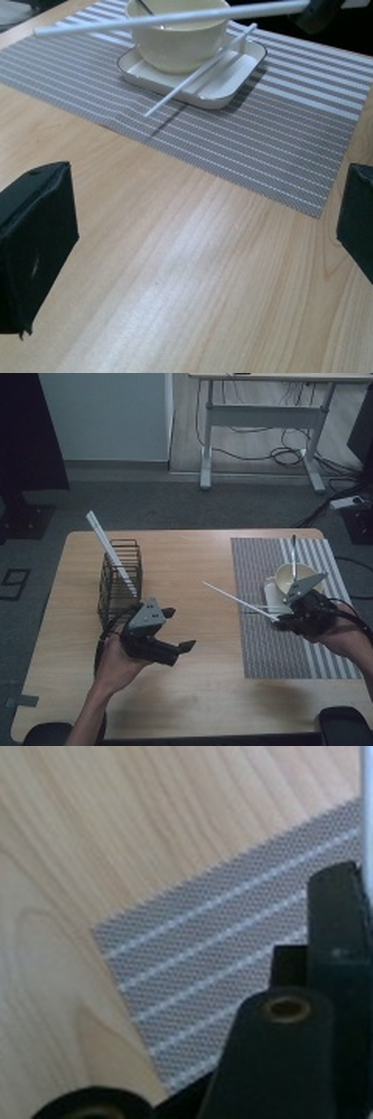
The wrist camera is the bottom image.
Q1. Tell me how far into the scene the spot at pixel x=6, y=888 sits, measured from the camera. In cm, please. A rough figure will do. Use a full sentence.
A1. The spot at pixel x=6, y=888 appears at a camera distance of 25 centimeters.

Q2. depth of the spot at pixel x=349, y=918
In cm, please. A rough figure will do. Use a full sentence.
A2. The camera sees the spot at pixel x=349, y=918 at a depth of 8 centimeters.

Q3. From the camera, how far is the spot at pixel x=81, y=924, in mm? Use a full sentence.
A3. Seen from the camera, the spot at pixel x=81, y=924 lies at a depth of 239 millimeters.

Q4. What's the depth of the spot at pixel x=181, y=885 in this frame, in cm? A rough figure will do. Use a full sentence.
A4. The spot at pixel x=181, y=885 appears at a camera distance of 24 centimeters.

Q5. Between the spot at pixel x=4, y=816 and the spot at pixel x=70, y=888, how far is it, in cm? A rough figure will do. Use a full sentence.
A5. The straight-line distance between the spot at pixel x=70, y=888 and the spot at pixel x=4, y=816 is 4 centimeters.

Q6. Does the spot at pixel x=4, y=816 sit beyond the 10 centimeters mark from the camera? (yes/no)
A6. yes

